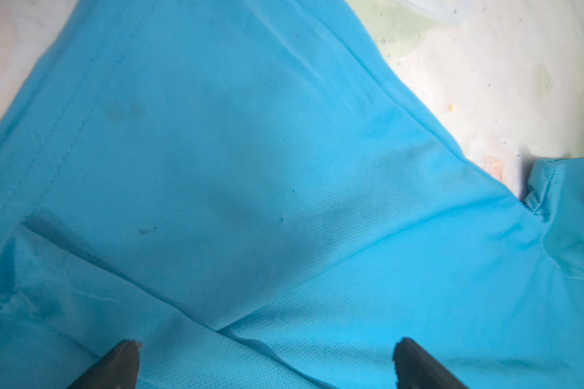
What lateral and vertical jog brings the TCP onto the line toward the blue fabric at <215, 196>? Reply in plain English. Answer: 2.4 cm left and 3.4 cm up to line up with the blue fabric at <215, 196>.
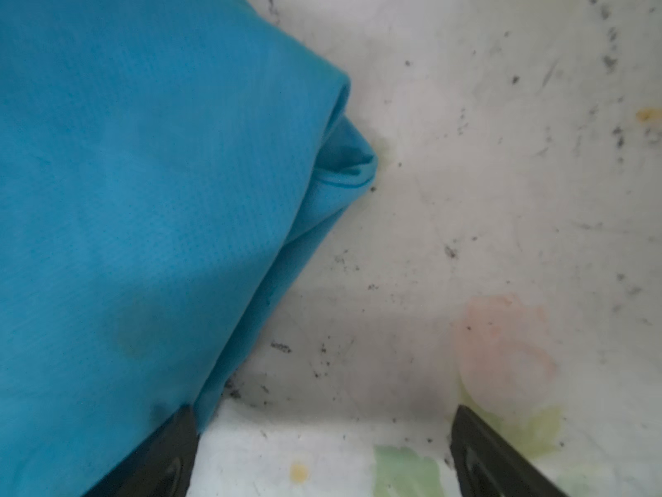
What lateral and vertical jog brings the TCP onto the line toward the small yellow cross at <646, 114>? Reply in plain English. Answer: 10.3 cm right and 8.7 cm up to line up with the small yellow cross at <646, 114>.
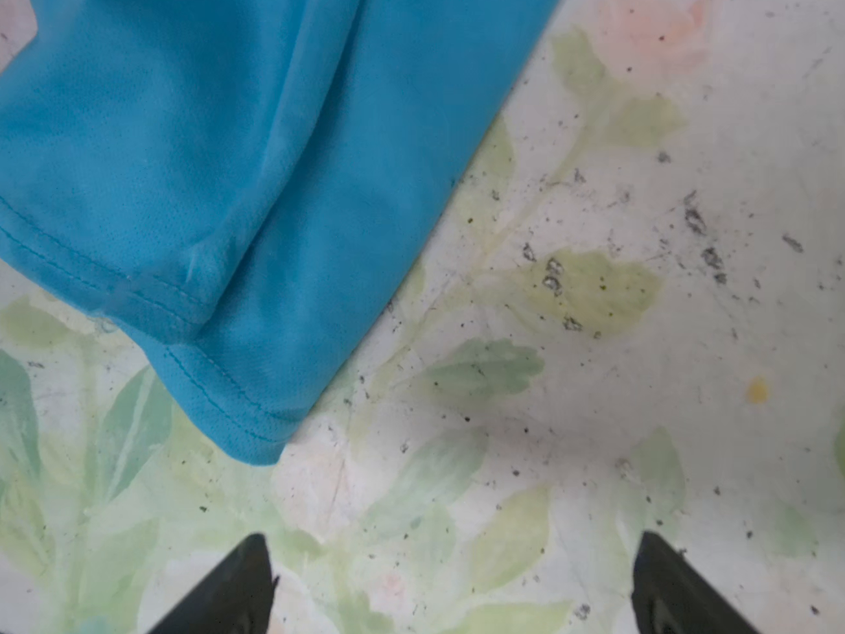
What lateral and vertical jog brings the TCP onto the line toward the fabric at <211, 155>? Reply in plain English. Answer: 7.6 cm left and 6.5 cm up to line up with the fabric at <211, 155>.
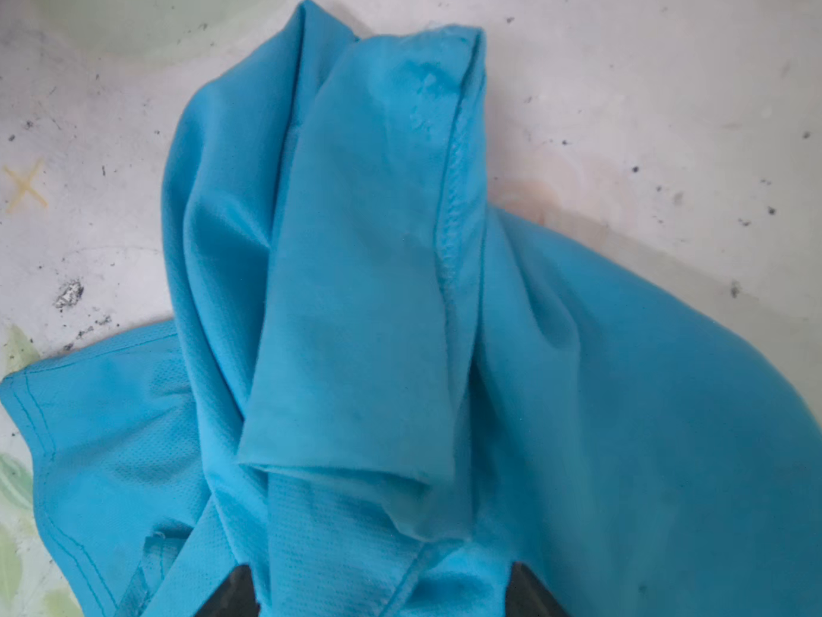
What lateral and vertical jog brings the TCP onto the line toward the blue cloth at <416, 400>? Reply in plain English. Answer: 1.2 cm right and 2.7 cm up to line up with the blue cloth at <416, 400>.
